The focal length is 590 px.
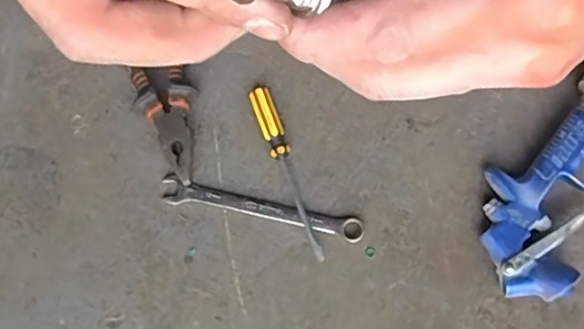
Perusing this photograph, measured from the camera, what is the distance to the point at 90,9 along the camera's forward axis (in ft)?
0.506

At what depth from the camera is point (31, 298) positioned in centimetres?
51.3

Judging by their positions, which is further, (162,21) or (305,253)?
(305,253)

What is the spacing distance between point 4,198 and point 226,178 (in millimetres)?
202

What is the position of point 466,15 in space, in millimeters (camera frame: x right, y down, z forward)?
(45, -39, 153)

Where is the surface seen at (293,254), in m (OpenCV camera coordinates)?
(0.001, 0.080, 0.524)

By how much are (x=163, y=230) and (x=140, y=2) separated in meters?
0.390

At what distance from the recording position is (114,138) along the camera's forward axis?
1.804 ft

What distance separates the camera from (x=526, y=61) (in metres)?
0.164

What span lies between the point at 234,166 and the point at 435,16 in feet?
1.308

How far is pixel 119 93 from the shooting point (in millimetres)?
560

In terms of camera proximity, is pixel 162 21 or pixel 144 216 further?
pixel 144 216

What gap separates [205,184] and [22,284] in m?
0.181

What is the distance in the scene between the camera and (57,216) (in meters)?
0.533

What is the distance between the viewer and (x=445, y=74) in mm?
174

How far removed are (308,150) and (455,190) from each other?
138 mm

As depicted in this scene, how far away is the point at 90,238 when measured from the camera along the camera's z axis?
0.528 metres

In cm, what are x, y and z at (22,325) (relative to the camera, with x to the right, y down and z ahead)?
(-23.1, 13.8, 50.5)

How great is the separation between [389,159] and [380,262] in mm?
95

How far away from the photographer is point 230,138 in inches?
21.55

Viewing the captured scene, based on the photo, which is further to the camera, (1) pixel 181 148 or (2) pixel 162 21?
(1) pixel 181 148
